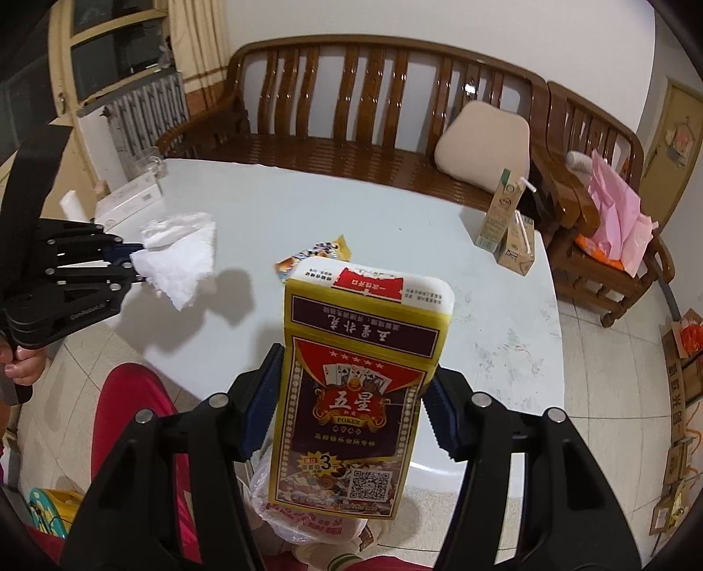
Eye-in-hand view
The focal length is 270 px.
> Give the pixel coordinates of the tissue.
<180, 255>
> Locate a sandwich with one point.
No sandwich in this image.
